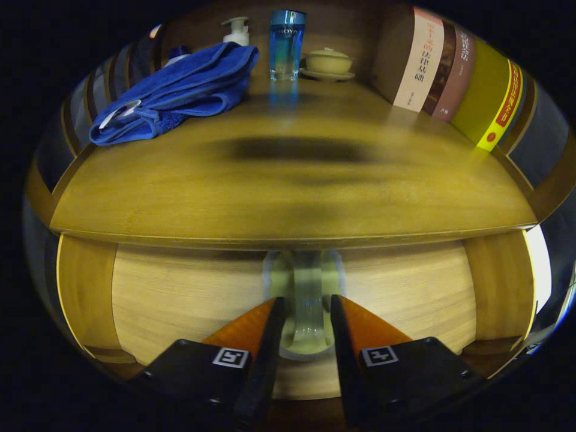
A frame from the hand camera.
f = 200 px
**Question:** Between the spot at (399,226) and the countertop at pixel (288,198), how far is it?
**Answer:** approximately 5.3 centimeters

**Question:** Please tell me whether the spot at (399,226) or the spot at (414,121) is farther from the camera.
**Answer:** the spot at (414,121)

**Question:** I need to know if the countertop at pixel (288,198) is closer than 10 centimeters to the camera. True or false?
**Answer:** true

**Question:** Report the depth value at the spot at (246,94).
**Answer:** approximately 17.6 centimeters

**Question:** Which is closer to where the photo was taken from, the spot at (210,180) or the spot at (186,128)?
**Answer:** the spot at (210,180)

